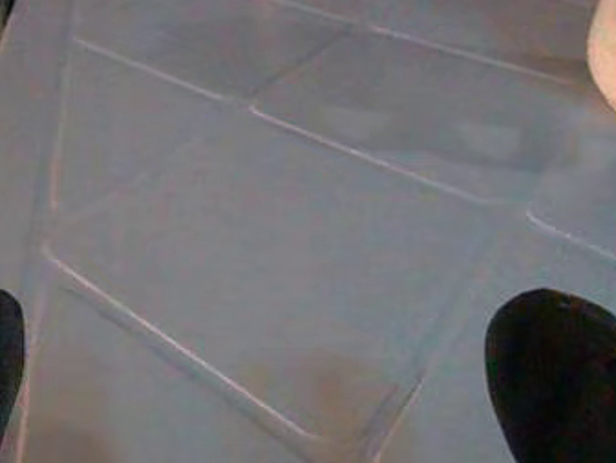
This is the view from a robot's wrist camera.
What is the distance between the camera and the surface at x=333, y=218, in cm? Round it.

20 cm

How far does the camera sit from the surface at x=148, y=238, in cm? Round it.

19 cm

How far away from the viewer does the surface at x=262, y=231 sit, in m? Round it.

0.20 m

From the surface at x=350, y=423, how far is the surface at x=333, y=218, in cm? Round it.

7 cm

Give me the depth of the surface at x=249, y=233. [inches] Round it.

8 in

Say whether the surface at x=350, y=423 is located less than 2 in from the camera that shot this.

no

